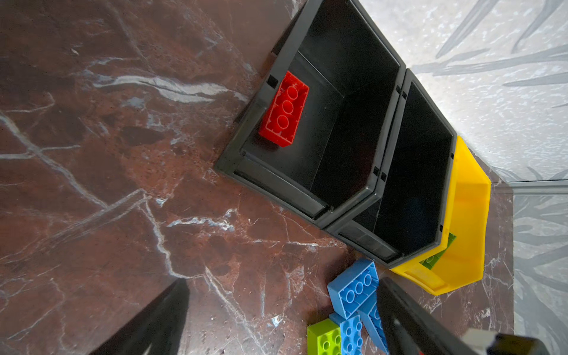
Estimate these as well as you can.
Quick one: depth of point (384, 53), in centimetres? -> 20.0 cm
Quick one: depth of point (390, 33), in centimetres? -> 31.6 cm
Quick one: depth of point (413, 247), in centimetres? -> 23.1 cm
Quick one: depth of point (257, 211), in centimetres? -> 20.2 cm
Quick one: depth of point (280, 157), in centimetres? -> 21.7 cm
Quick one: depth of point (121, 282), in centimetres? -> 14.6 cm
